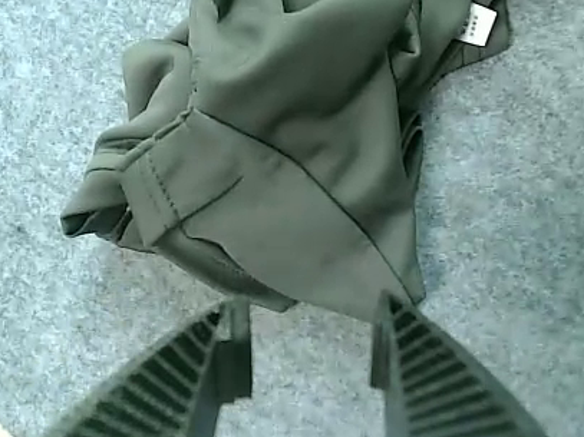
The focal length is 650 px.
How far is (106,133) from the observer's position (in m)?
0.258

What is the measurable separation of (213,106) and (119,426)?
0.464 ft

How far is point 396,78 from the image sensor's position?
245 millimetres

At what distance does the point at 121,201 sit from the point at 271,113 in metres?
0.072

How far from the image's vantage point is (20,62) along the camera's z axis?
318mm

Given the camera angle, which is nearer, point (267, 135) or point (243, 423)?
point (267, 135)

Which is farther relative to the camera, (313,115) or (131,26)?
(131,26)

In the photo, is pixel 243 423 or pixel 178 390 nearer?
pixel 178 390

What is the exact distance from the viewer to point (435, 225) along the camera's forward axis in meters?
0.274

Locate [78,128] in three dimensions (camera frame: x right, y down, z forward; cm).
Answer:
(-10.3, -4.3, 31.0)

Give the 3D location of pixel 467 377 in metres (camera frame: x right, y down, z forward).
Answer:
(0.028, 0.026, 0.105)

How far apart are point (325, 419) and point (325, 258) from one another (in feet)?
0.243

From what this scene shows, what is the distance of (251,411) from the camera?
0.283 metres

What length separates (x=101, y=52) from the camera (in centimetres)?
31.0

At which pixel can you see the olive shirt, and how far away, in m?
(290,105), 0.227 m

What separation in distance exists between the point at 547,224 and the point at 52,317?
22.4 cm

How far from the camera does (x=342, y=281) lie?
10.07 inches

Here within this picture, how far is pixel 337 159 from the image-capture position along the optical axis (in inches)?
9.58
